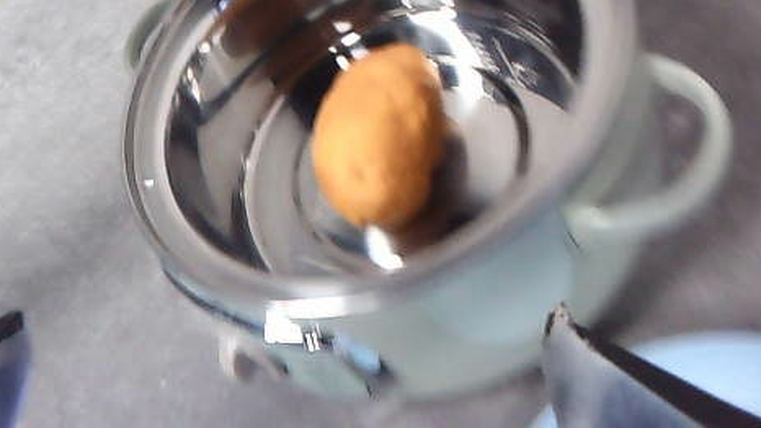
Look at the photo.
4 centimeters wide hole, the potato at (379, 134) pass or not no
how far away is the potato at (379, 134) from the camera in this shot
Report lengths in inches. about 13.6 inches
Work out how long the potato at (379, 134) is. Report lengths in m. about 0.093 meters
